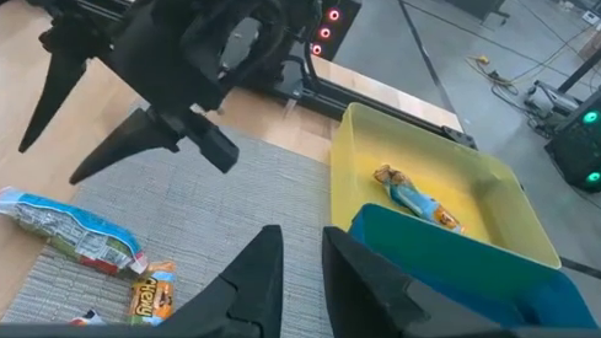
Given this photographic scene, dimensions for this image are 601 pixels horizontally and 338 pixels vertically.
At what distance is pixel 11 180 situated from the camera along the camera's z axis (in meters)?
0.321

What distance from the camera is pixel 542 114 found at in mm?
3728

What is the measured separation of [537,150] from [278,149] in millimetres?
3356

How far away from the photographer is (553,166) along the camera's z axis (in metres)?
3.199

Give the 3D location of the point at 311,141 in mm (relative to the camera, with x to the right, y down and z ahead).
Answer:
(13, -36, 549)

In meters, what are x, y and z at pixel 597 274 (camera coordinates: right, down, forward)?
(1.656, 0.596, 2.365)

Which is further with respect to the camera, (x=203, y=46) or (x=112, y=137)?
(x=112, y=137)

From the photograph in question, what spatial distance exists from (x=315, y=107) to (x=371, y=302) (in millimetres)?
552

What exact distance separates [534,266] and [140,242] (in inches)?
15.65

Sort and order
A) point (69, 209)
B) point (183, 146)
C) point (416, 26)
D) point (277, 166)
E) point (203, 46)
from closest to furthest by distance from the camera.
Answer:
point (203, 46) → point (69, 209) → point (183, 146) → point (277, 166) → point (416, 26)

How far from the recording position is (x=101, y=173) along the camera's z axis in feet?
1.196

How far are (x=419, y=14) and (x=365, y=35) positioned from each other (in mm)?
1441

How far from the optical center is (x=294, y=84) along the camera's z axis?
23.37 inches

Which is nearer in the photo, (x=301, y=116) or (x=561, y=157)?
(x=301, y=116)

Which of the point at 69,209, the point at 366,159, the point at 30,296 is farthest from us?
the point at 366,159

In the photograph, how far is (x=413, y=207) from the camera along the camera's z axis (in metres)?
0.504

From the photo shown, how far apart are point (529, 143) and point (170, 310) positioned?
3585mm

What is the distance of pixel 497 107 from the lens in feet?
11.723

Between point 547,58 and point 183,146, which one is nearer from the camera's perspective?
point 183,146

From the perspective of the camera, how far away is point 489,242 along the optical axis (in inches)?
21.45

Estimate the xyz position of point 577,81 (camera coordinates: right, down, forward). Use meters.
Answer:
(2.612, -0.821, 4.085)

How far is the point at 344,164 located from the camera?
0.469m

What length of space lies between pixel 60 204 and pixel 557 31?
5.818 meters
